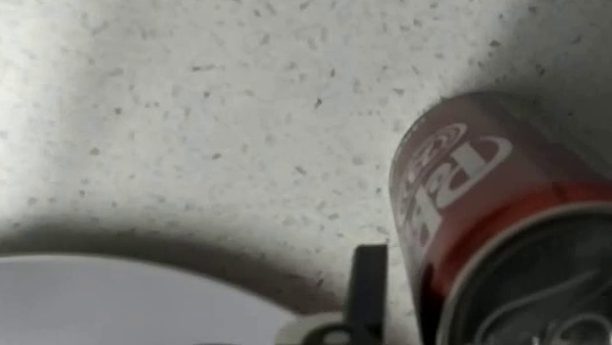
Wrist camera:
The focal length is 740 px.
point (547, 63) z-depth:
22 cm.
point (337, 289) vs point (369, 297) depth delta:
11 cm.
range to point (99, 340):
24 cm.
